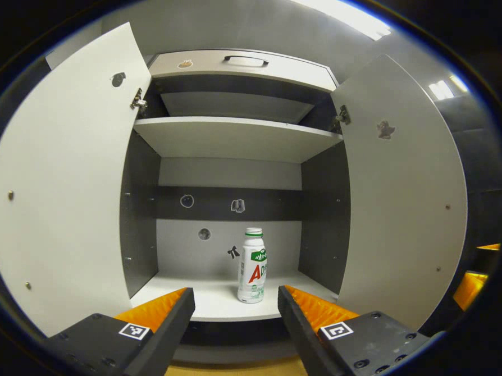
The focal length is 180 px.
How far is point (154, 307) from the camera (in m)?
0.104
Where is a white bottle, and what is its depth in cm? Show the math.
Location: (252, 262)
Opposite edges: (239, 264), (266, 265)
Size in the image = sqrt((266 - 239)^2 + (265 - 264)^2) = 27 px
Physical size: about 6.2 cm
Distance from the camera = focal length * physical size / size in the image = 180 * 6.2 / 27 = 41.3 cm
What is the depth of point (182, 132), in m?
0.391
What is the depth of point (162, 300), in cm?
11.7
